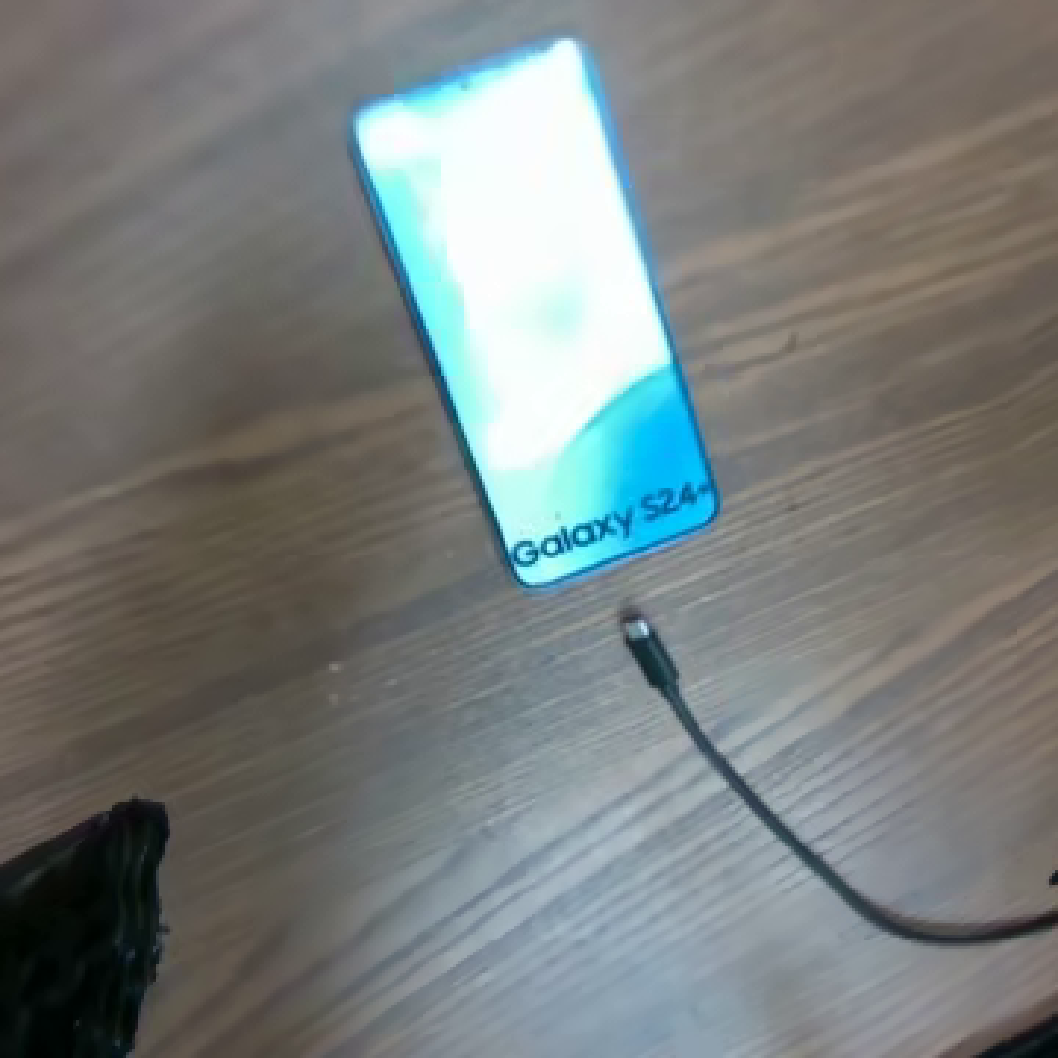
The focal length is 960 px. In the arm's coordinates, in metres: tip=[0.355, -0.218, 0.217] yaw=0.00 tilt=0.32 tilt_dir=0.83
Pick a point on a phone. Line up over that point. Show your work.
Phone: pixel (489, 145)
Spot straight below the gripper: (477, 486)
Offset right in the image: about 0.005 m
Offset up in the image: about 0.103 m
Image right, in the arm's axes = (cos(yaw), sin(yaw)) = (cos(0.00), sin(0.00)) = (1.000, 0.000)
Image up, in the arm's axes = (-sin(yaw), cos(yaw)) = (0.000, 1.000)
Move = offset right * image right + offset up * image up = 0.005 * (1.000, 0.000) + 0.103 * (0.000, 1.000) = (0.005, 0.103) m
Target = tip + move = (0.355, -0.218) + (0.005, 0.103) = (0.360, -0.115) m
Distance to move = sqrt(0.005^2 + 0.103^2) = 0.103 m
Already lined up (within 0.02 m)? 0.103 >= 0.02, so no
